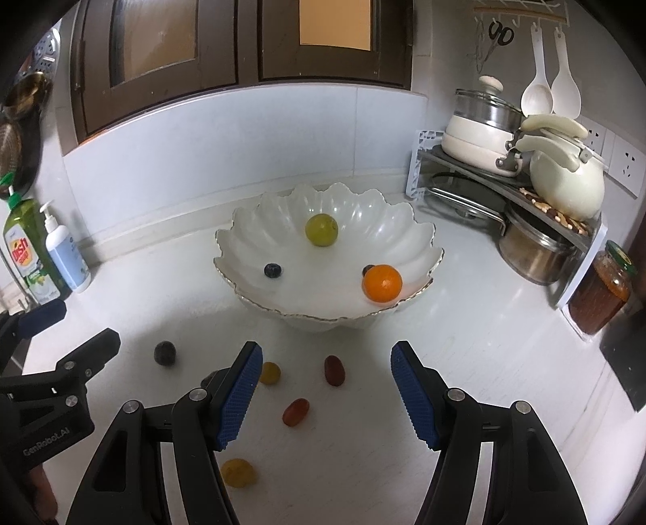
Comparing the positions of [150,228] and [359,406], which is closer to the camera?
[359,406]

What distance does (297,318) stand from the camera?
0.655ft

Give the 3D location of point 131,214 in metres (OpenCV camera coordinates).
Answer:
(-0.376, -0.121, 0.360)

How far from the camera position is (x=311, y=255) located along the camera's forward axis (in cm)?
35.9

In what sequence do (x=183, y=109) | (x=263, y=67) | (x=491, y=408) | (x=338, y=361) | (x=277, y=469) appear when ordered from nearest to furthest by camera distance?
(x=491, y=408) → (x=277, y=469) → (x=338, y=361) → (x=183, y=109) → (x=263, y=67)

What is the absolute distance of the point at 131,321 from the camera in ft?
0.872

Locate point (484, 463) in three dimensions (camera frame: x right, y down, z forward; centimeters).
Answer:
(14.7, 17.4, 14.7)

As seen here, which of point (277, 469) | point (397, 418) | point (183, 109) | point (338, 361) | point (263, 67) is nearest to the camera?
point (277, 469)

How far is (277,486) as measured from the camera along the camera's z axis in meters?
0.148

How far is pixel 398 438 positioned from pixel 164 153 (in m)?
0.517

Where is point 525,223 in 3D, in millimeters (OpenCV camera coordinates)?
(315, -87, 296)

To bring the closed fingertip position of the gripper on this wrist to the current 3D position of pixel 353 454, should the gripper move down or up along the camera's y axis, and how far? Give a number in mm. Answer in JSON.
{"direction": "down", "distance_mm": 113}

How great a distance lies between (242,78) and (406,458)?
0.604 meters

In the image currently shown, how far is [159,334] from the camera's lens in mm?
255

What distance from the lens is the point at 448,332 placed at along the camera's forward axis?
26.6 centimetres

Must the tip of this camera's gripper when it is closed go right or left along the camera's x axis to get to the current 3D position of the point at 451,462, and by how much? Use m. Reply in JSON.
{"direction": "right", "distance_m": 0.030}

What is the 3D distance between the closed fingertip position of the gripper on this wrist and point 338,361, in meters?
0.110

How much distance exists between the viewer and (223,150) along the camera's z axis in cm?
36.9

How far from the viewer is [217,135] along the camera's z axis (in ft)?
1.139

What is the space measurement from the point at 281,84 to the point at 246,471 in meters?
0.547

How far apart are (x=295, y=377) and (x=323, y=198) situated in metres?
0.287

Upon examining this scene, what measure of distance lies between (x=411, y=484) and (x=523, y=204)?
1.281 ft

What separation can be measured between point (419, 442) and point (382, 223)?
0.305 meters

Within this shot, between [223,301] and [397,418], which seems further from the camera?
[223,301]

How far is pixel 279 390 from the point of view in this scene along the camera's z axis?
21.7 cm

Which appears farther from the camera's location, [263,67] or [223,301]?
[263,67]

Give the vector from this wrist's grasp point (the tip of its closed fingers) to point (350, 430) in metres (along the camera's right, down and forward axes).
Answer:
(0.020, 0.098, 0.059)
